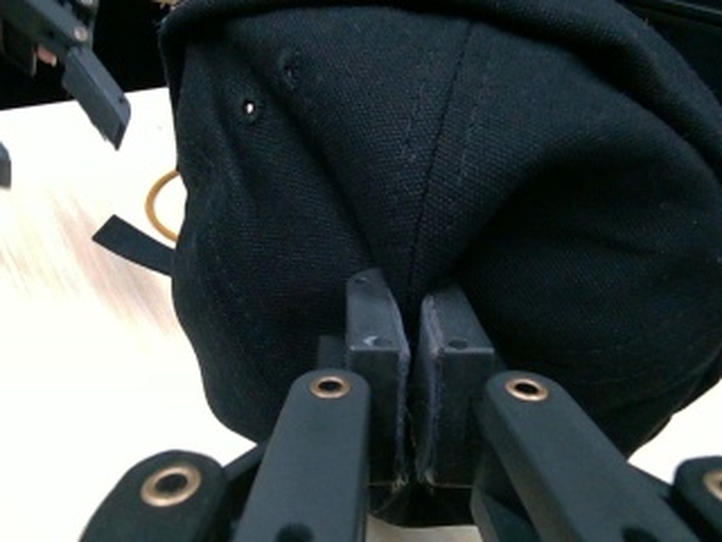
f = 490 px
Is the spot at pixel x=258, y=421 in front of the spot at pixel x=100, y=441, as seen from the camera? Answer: Yep
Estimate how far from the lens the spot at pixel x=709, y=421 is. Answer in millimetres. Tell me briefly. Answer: Maybe 312 millimetres.
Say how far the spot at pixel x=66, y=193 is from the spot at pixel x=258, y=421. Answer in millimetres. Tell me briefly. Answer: It's about 402 millimetres.
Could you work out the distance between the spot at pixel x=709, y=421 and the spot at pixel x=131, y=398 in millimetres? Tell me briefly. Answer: I'd say 354 millimetres.
